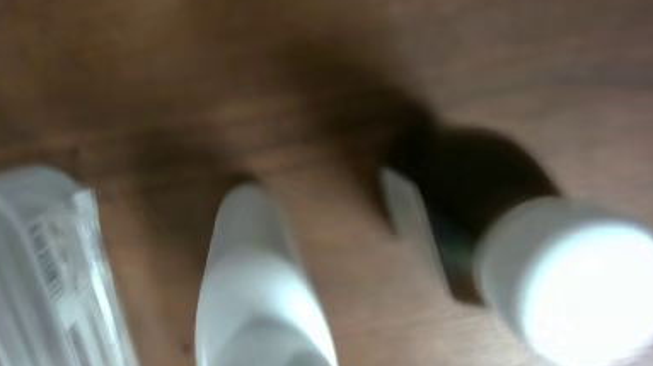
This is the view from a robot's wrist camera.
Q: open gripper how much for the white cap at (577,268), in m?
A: 0.036m
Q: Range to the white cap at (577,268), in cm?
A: 10.0cm
